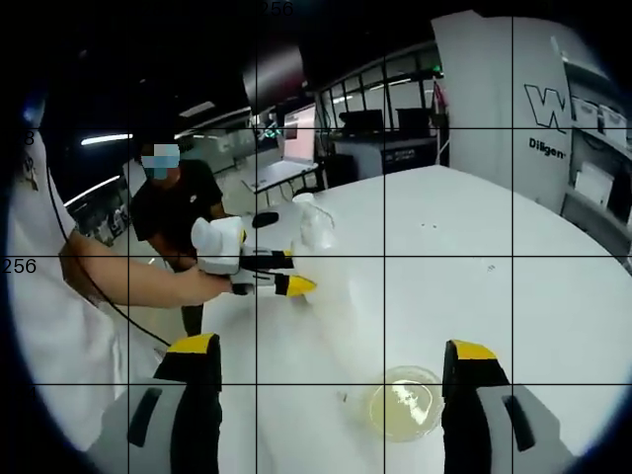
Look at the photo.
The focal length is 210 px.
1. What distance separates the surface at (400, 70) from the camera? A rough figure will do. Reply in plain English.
Maybe 2387mm.
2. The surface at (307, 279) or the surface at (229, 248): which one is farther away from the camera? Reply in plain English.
It would be the surface at (307, 279).
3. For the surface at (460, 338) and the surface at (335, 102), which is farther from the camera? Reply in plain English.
The surface at (335, 102) is further away.
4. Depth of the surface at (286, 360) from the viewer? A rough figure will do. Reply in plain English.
280mm or so.
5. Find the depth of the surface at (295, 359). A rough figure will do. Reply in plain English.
About 280mm.
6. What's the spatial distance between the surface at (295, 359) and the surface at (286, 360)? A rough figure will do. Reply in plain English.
About 14mm.
